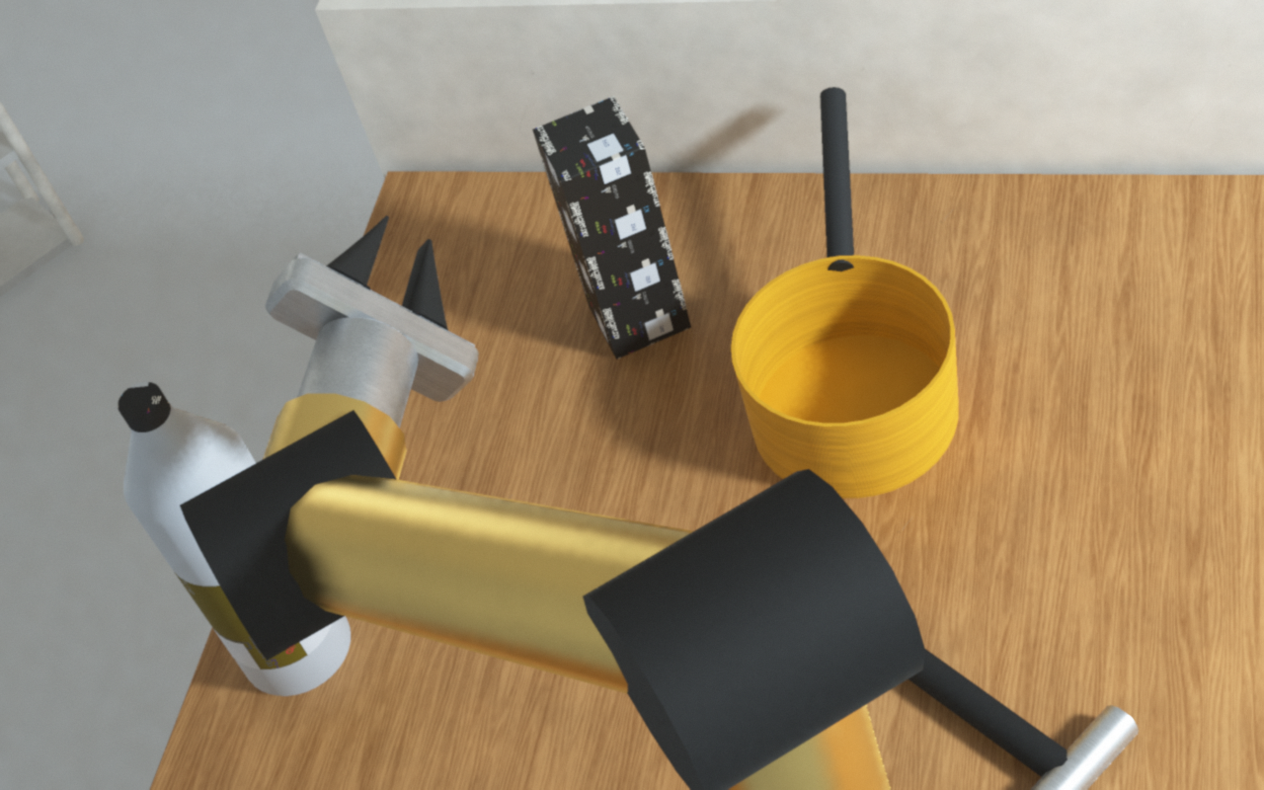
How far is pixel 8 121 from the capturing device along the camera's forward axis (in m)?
2.919

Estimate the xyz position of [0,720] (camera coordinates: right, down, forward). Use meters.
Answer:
(-0.865, 0.446, 2.543)

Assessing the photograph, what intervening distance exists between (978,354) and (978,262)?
10.0cm

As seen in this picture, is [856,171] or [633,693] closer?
[633,693]

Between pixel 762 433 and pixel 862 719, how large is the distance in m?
0.631

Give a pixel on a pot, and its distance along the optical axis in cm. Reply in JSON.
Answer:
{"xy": [847, 355], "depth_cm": 151.9}

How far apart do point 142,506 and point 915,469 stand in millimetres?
575

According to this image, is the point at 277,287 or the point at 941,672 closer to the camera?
the point at 277,287

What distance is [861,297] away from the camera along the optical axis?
1494 mm

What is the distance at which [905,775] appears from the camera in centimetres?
128.0

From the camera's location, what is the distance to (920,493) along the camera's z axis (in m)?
1.424

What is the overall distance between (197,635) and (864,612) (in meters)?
1.971

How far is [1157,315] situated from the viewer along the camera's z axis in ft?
4.880

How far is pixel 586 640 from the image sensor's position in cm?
80.3

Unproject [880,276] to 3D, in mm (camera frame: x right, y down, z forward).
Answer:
(196, -93, 1468)

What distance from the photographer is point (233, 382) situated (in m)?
2.858

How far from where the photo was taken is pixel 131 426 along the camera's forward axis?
1212 millimetres

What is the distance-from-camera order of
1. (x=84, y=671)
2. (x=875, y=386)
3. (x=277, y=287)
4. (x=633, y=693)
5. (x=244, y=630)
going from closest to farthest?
(x=633, y=693) → (x=277, y=287) → (x=244, y=630) → (x=875, y=386) → (x=84, y=671)
